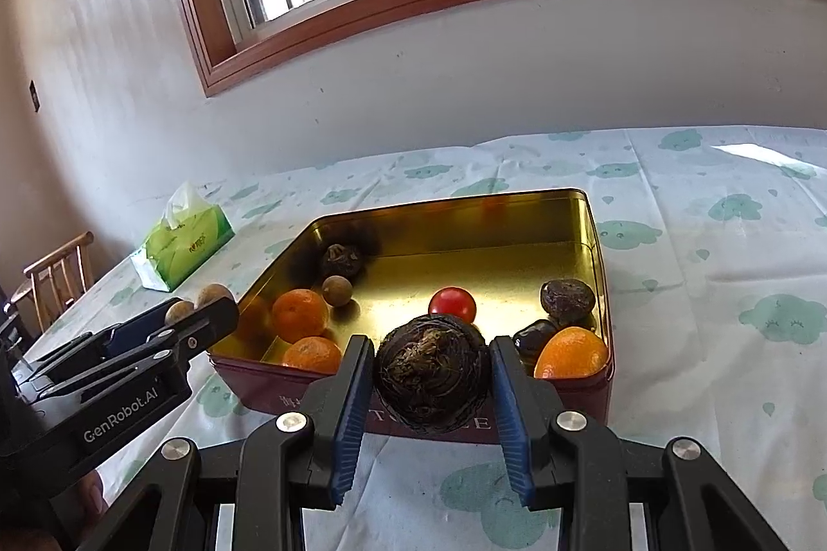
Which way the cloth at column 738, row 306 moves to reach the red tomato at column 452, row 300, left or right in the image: left.
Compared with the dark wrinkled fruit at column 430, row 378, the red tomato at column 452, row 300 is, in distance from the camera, farther.
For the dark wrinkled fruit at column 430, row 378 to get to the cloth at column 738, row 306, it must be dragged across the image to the right.
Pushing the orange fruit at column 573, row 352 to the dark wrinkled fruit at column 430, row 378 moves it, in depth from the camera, closer
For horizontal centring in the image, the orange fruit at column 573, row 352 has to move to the left.
